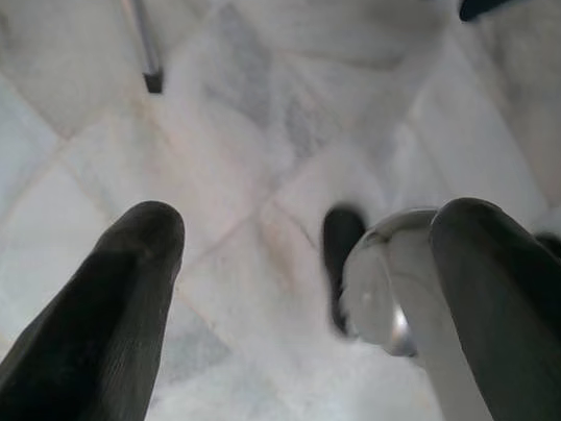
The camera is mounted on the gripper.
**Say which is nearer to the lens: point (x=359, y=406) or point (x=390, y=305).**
point (x=390, y=305)

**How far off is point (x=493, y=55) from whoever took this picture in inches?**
24.4

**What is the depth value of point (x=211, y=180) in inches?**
24.5

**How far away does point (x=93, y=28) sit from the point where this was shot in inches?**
24.3

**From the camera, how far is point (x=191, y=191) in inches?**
24.5

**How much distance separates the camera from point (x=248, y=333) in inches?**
24.6

